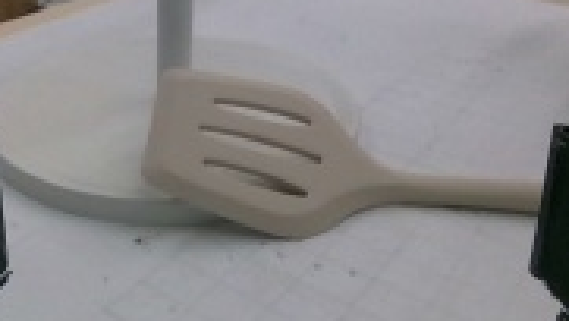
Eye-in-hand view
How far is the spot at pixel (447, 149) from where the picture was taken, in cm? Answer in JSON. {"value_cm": 38.2}
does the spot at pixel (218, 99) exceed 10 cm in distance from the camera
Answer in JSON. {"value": true}
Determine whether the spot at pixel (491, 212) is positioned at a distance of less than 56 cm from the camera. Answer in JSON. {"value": true}
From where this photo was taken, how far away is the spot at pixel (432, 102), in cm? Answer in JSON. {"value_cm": 43.2}
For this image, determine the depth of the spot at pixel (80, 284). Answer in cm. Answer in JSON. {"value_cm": 26.2}
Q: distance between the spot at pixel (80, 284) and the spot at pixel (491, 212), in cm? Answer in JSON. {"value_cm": 19.0}
